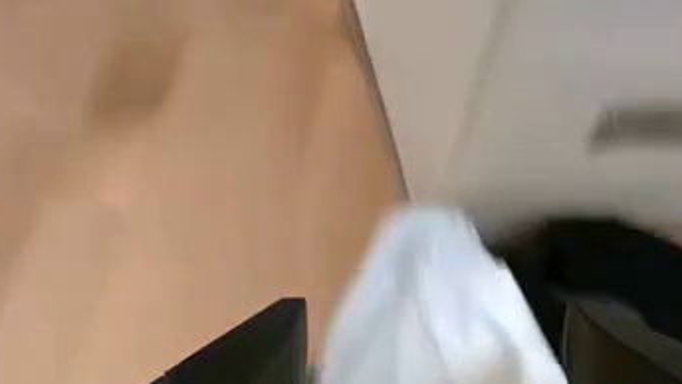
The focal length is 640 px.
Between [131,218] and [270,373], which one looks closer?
[270,373]

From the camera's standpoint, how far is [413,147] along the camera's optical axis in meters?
0.35

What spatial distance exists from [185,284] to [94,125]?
0.417ft

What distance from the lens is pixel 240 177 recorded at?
1.263 ft

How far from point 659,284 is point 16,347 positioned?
0.32m

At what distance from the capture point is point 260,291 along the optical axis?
1.125 ft

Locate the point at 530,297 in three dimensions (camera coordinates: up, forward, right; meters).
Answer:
(-0.049, 0.289, 0.087)

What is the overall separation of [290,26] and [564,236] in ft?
0.81

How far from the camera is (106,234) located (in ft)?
1.17

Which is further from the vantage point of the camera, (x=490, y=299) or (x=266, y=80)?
(x=266, y=80)

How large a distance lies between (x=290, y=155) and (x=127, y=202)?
0.324ft

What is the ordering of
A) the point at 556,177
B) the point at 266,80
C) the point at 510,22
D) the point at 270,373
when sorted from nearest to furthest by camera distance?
1. the point at 270,373
2. the point at 510,22
3. the point at 556,177
4. the point at 266,80

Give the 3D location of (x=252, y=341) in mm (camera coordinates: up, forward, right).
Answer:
(-21, 87, -12)

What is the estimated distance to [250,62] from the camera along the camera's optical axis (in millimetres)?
439

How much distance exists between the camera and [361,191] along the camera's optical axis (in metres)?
0.38

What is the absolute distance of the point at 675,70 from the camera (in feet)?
0.83

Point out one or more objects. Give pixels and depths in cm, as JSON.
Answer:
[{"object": "white garment", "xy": [462, 375], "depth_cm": 23.6}]

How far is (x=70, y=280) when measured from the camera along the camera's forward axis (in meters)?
0.34
